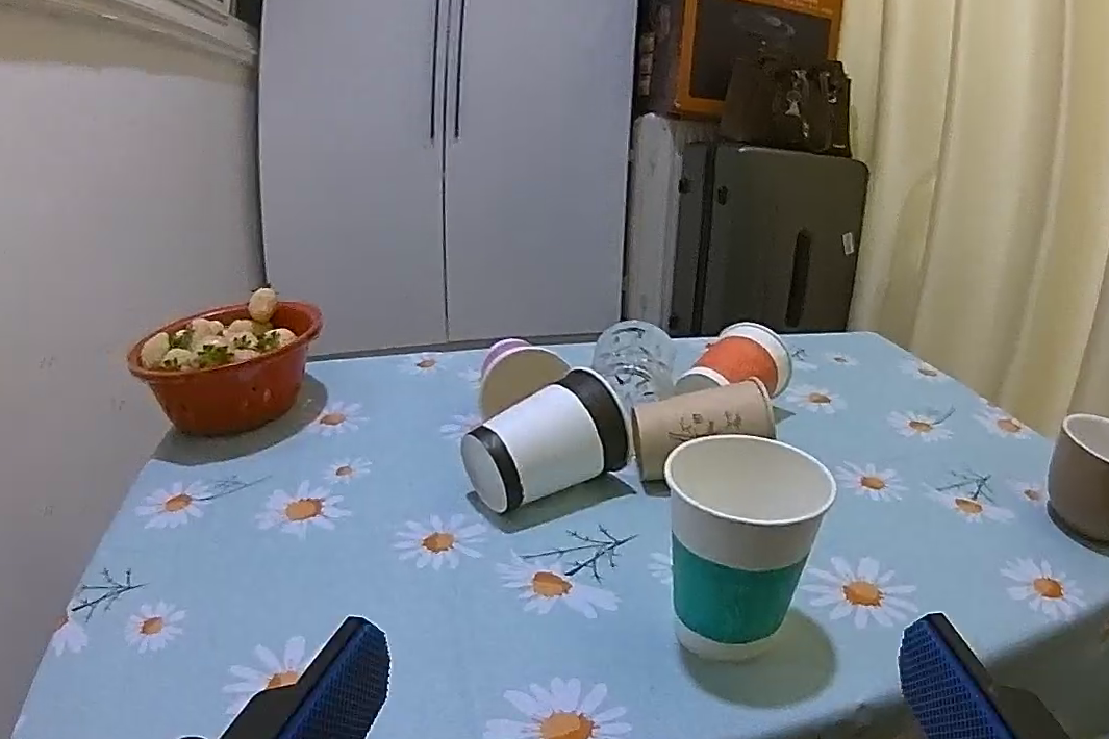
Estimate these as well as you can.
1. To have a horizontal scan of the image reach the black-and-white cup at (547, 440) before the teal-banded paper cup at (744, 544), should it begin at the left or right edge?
left
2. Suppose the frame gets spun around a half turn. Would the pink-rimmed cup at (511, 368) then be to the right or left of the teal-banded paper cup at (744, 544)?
right
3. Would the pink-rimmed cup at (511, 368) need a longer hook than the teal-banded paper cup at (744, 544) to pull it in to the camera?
yes
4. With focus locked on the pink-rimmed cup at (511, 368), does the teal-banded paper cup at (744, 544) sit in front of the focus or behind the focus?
in front of the focus
